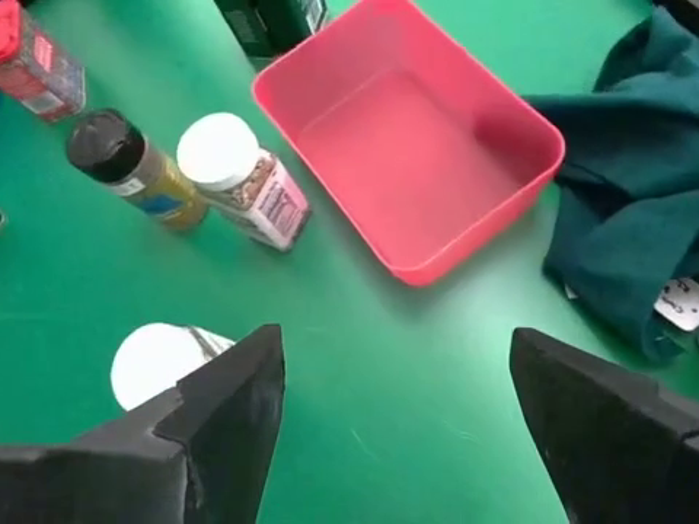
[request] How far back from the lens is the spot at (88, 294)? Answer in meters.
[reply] 0.388 m
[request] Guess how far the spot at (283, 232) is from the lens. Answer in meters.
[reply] 0.333 m
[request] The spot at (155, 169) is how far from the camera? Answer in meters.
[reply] 0.321 m
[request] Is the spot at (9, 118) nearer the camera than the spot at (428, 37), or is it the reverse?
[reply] the spot at (428, 37)
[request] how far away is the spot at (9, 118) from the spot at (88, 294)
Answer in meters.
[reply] 0.234 m
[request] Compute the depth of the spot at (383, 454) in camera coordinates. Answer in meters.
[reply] 0.299 m
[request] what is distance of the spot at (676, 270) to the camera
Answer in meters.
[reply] 0.257 m
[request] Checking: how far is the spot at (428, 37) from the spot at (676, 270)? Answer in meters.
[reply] 0.215 m
